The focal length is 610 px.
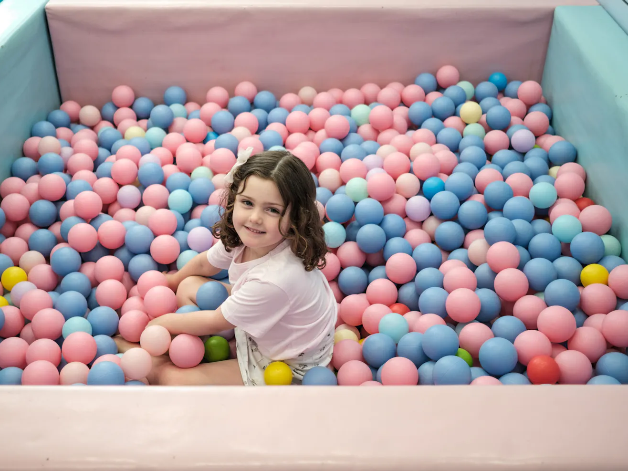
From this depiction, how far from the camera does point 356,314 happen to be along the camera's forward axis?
160 cm

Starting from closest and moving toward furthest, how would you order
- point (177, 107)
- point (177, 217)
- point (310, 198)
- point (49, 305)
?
point (310, 198) < point (49, 305) < point (177, 217) < point (177, 107)

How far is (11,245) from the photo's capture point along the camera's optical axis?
67.5 inches

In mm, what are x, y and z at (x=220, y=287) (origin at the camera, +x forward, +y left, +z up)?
(1559, 239, -133)

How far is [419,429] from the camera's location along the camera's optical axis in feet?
3.02

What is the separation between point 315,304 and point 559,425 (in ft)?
1.93

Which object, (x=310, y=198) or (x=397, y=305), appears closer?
(x=310, y=198)

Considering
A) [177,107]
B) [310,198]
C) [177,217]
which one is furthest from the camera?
[177,107]

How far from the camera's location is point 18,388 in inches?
37.9

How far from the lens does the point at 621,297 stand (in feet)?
5.00

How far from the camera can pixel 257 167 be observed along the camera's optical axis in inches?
49.3

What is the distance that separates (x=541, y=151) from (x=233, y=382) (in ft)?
4.00

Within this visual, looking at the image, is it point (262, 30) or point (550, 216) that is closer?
point (550, 216)

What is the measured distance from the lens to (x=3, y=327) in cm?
153

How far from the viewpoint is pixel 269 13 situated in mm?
2119

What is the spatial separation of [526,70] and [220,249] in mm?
1404

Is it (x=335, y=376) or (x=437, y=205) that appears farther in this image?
(x=437, y=205)

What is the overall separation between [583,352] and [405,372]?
1.41 ft

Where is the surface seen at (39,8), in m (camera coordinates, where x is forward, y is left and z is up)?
(2.06, 0.93, 0.77)

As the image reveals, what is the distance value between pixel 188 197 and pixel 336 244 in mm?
482

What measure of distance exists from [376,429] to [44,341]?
0.89m

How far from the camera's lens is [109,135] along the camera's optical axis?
82.8 inches

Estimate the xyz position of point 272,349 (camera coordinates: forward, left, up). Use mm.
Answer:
(1390, 95, -261)
